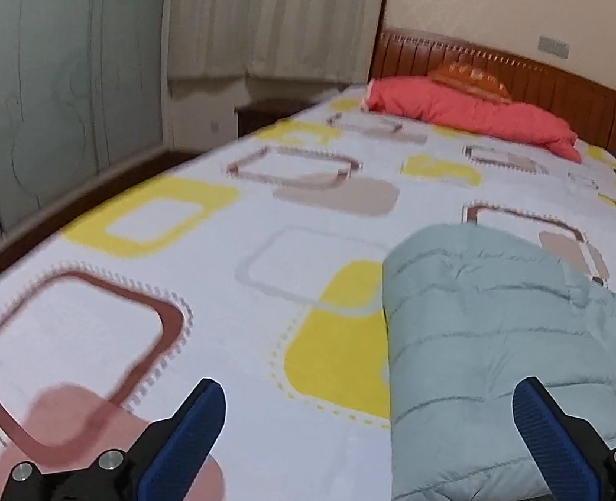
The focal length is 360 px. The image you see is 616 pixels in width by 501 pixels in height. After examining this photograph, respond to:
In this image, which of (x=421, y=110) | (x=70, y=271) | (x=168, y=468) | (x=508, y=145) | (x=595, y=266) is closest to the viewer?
(x=168, y=468)

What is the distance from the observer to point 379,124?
1154 millimetres

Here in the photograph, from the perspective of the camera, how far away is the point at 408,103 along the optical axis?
4.296ft

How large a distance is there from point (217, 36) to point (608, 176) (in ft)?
6.995

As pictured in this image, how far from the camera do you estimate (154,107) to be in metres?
2.227

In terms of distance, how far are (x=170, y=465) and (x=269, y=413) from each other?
7.44 inches

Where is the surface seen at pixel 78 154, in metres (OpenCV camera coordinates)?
(-1.355, -0.578, 1.764)

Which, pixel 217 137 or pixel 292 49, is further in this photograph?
pixel 217 137

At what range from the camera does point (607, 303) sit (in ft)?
0.930

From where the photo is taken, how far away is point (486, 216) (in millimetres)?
581

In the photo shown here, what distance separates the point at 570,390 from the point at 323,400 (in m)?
0.189

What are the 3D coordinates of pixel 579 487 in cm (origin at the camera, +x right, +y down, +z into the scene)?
(5.9, 5.3, 5.1)

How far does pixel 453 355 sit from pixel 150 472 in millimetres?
229

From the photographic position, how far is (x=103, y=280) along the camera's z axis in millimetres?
377

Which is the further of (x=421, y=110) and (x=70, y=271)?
(x=421, y=110)

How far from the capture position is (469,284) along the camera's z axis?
308mm

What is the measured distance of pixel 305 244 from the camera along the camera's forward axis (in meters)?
0.461

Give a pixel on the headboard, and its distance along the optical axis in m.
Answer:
[548,78], 1.382 m
